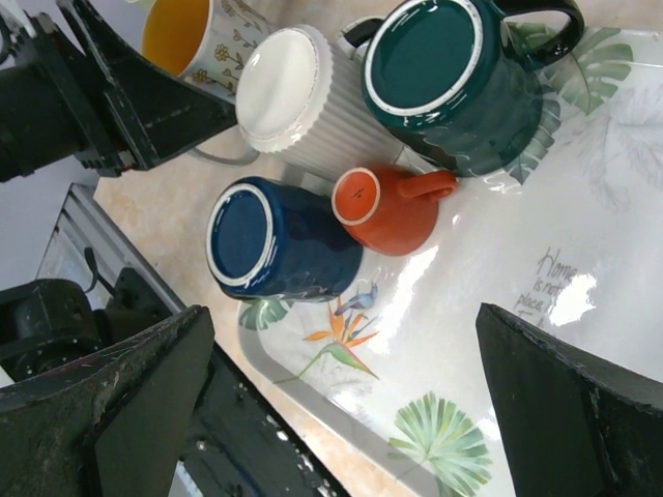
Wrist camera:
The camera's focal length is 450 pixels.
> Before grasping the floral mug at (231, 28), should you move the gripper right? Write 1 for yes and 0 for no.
0
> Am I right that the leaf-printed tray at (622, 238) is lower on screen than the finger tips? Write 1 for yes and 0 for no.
0.
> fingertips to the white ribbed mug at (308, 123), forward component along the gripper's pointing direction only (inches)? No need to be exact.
6 in.
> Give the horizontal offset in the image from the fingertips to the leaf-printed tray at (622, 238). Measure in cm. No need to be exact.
Right: 15 cm.
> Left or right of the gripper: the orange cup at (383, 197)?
Right.
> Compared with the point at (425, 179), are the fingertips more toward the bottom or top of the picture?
Bottom.
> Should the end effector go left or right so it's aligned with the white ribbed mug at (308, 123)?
Left.
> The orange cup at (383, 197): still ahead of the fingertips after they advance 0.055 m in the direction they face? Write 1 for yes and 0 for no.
1
